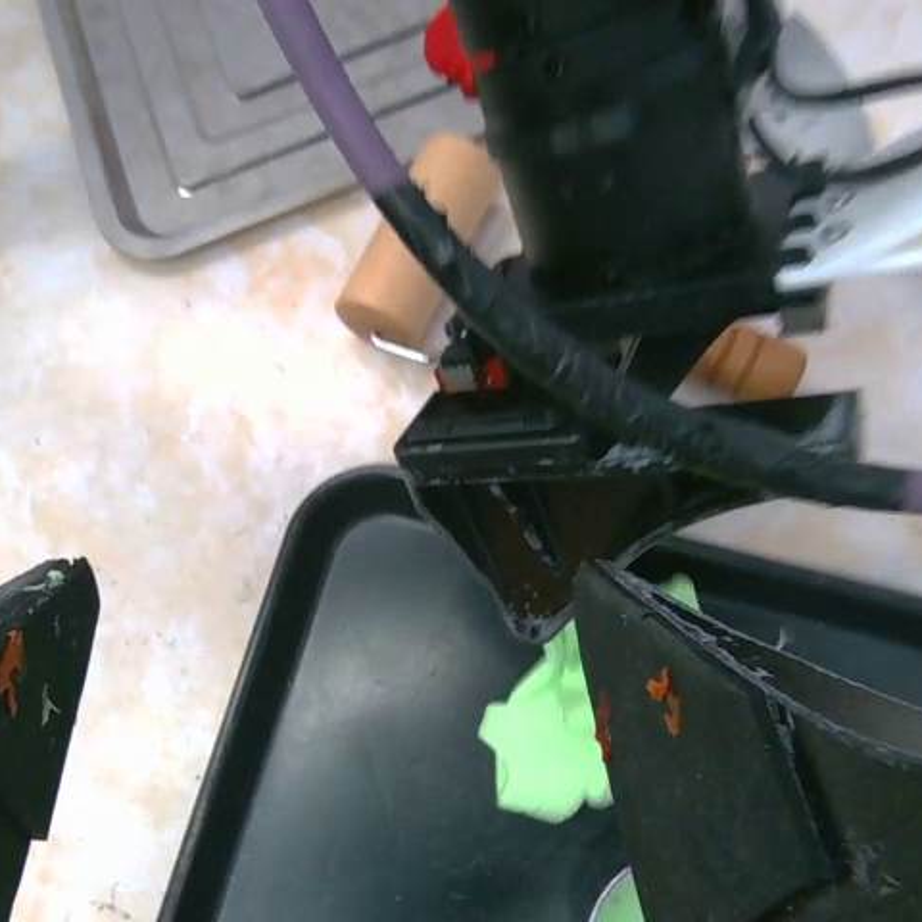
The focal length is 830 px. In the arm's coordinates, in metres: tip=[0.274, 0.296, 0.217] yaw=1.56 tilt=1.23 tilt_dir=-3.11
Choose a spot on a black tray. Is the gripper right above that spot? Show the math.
Black tray: pixel (352, 830)
Going straight down, the gripper lands at: (400, 693)
Offset right in the image ~ -0.020 m
Offset up in the image ~ -0.052 m
Image right, in the arm's axes = (cos(yaw), sin(yaw)) = (cos(1.56), sin(1.56)) = (0.011, 1.000)
Image up, in the arm's axes = (-sin(yaw), cos(yaw)) = (-1.000, 0.011)
Move = offset right * image right + offset up * image up = -0.020 * (0.011, 1.000) + (-0.052) * (-1.000, 0.011) = (0.052, -0.021) m
Goal = tip + move = (0.274, 0.296) + (0.052, -0.021) = (0.326, 0.275) m
Distance to move = sqrt(0.052**2 + (-0.021)**2) = 0.056 m
Lined up (within 0.02 m)? 0.056 >= 0.02, so no
